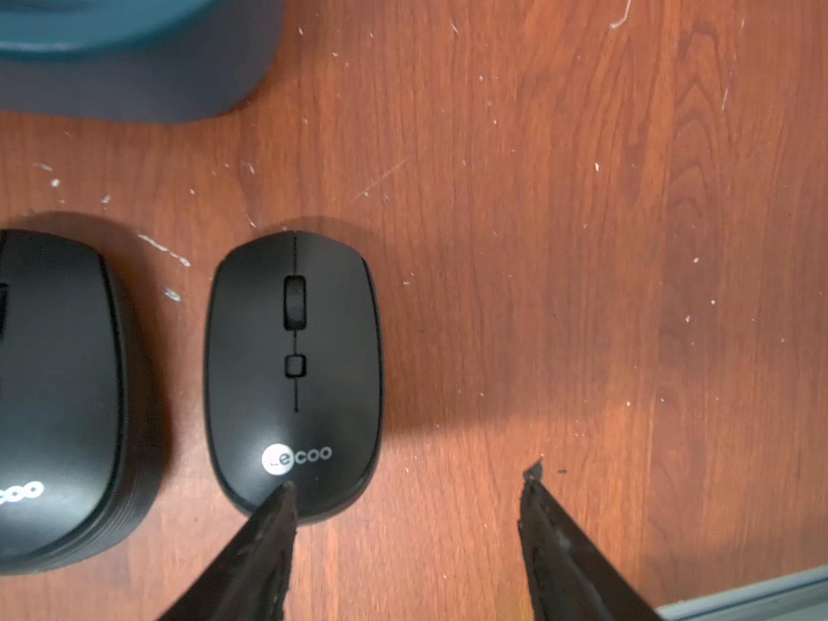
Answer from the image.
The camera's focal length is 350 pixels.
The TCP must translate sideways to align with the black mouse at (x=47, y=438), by 101 mm to the left.
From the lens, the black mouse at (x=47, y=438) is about 94 mm away.
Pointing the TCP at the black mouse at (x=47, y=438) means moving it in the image up.
